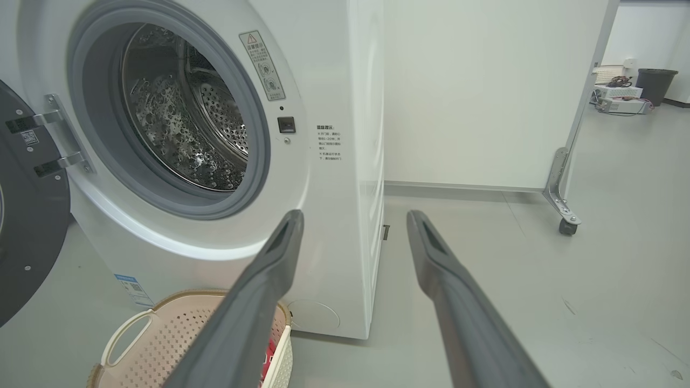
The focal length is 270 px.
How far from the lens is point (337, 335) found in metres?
0.489

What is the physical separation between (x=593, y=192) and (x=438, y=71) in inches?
29.50

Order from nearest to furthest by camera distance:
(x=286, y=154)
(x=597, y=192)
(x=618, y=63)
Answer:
(x=286, y=154) < (x=597, y=192) < (x=618, y=63)

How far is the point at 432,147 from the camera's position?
2.755 feet

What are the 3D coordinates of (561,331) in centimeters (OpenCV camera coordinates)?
(42.6, 27.1, 49.8)

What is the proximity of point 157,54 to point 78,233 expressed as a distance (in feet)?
2.622

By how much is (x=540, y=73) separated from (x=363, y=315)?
727mm

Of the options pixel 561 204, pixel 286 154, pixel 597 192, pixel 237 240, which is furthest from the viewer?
pixel 597 192

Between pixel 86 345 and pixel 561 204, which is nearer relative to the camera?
pixel 86 345

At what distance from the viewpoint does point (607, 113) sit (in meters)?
1.789

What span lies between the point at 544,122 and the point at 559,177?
0.193 m

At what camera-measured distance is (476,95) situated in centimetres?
72.6

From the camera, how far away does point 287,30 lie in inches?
9.72

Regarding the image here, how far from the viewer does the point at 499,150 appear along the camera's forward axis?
0.797 m

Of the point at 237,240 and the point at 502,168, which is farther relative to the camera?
the point at 502,168

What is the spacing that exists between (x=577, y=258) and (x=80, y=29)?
104.5 cm

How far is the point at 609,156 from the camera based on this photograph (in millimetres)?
1162

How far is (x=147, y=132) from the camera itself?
48.8 cm

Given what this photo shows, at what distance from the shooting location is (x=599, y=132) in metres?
1.456

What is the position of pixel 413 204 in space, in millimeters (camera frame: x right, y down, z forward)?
(246, 43, 933)

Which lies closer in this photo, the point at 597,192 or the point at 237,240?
the point at 237,240

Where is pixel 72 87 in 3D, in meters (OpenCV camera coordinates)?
(-0.369, -0.144, 0.345)

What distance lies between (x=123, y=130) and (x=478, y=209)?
94.0cm
